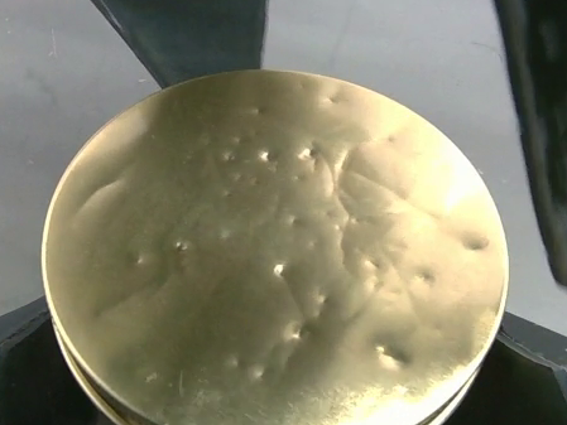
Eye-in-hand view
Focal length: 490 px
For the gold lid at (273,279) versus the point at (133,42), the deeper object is the point at (133,42).
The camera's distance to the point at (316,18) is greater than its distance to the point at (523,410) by 14 centimetres.
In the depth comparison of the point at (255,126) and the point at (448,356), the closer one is the point at (448,356).
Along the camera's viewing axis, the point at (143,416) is 7 centimetres out.
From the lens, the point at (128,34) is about 11 centimetres away.
